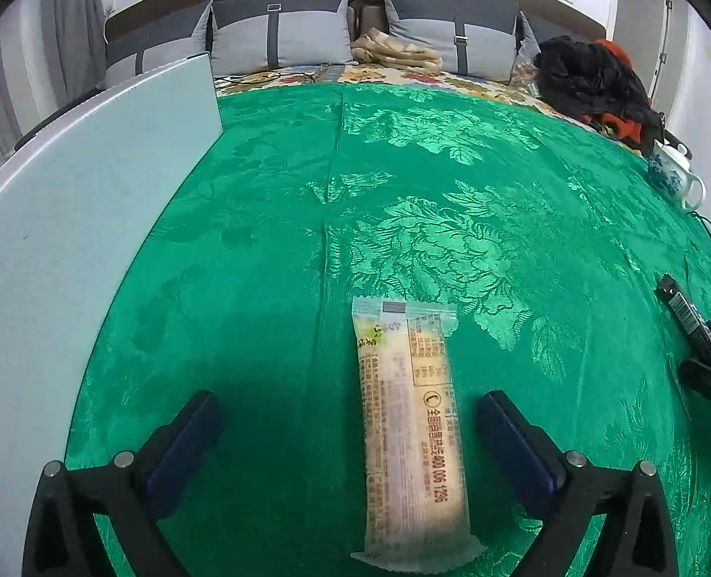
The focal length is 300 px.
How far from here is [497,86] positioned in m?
0.861

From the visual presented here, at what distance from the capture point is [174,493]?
0.194ft

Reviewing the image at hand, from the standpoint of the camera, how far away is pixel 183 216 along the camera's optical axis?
186 mm

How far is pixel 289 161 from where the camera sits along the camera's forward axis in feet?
0.756

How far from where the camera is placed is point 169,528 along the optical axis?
0.235ft

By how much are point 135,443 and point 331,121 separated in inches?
12.67

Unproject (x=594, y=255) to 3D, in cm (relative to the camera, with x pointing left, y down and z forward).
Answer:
(-17.6, -2.8, 17.2)

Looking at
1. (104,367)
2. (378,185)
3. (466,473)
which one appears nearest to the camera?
(466,473)

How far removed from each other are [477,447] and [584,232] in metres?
0.194

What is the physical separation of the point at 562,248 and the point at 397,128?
19.5 centimetres

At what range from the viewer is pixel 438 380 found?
100 mm

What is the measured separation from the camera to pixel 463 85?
0.774 meters

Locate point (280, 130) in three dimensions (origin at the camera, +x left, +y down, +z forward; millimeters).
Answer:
(76, -165, 277)

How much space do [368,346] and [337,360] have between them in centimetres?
1.8

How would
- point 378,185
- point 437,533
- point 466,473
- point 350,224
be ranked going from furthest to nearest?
point 378,185 > point 350,224 > point 466,473 > point 437,533

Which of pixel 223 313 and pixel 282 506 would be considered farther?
pixel 223 313

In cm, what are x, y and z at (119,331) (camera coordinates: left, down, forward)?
(12.7, 2.1, 12.6)

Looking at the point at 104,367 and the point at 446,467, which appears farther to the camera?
the point at 104,367

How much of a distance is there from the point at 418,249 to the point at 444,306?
40 millimetres

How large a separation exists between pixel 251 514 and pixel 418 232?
165mm

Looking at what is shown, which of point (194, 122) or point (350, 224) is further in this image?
point (194, 122)

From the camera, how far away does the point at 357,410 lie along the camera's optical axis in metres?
0.109

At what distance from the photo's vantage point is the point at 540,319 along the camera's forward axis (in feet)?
0.449
